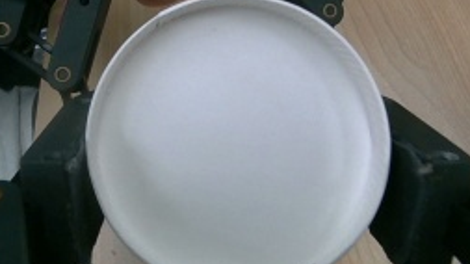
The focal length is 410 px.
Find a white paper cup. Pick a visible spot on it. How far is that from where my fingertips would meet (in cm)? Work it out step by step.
Where the fingertips would meet: at (226, 119), depth ≈ 11.2 cm
White paper cup: at (236, 129), depth ≈ 7.8 cm
Forward = object depth − fingertip depth = 7.8 − 11.2 = -3.4 cm
Right of the fingertips ≈ -0.1 cm
Down from the fingertips ≈ 0.0 cm
Straight-line distance = √(forward² + right² + down²) = √((-3.4)² + (-0.1)² + 0.0²) = 3.4 cm
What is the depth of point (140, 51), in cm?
8.0
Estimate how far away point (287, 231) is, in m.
0.075
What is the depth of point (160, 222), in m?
0.076
